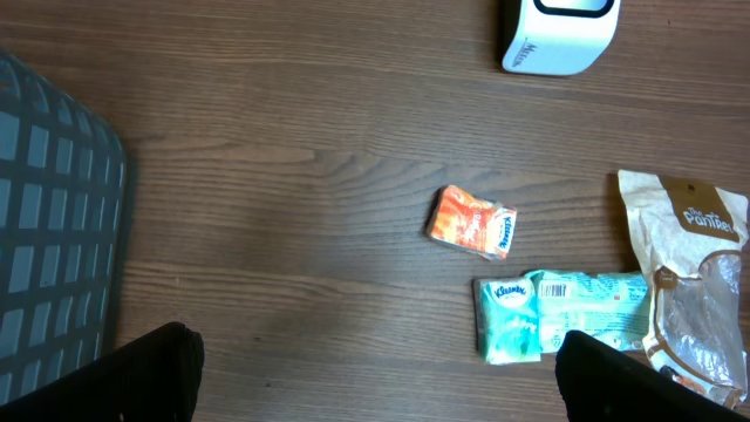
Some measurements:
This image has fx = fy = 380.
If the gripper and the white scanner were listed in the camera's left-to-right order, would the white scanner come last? yes
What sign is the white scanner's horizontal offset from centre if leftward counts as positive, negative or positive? negative
